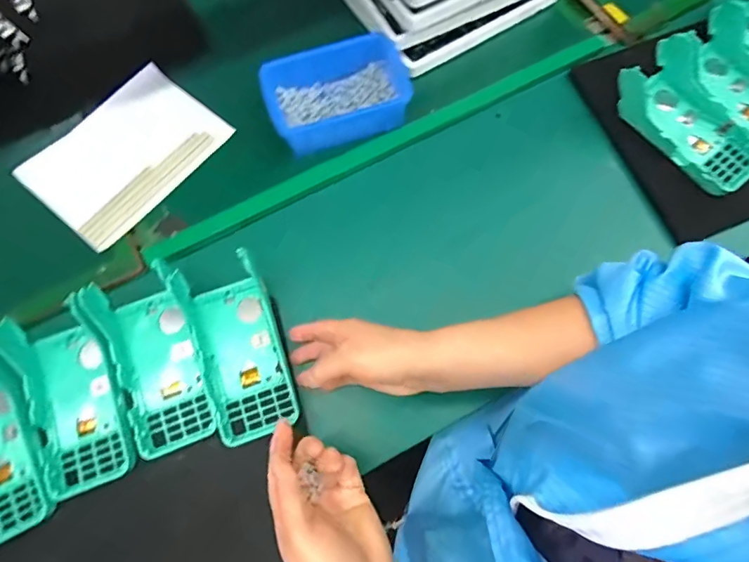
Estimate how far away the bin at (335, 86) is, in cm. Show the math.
Opposite edges: (268, 113), (409, 73)
True span ≈ 16.1 cm
Span in pixels = √((409 - 268)² + (113 - 73)²) = 147 px
Focal length ≈ 450 px
Distance = focal length · true span / span in pixels = 450 · 16.1 / 147 = 49.3 cm
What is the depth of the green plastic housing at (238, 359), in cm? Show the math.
Opposite edges: (241, 247), (284, 417)
True span ≈ 16.9 cm
Span in pixels = √((284 - 241)² + (417 - 247)²) = 175 px
Distance = focal length · true span / span in pixels = 450 · 16.9 / 175 = 43.5 cm
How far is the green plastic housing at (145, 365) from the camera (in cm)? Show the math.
Opposite edges: (91, 284), (161, 456)
True span ≈ 17.7 cm
Span in pixels = √((161 - 91)² + (456 - 284)²) = 186 px
Distance = focal length · true span / span in pixels = 450 · 17.7 / 186 = 42.8 cm
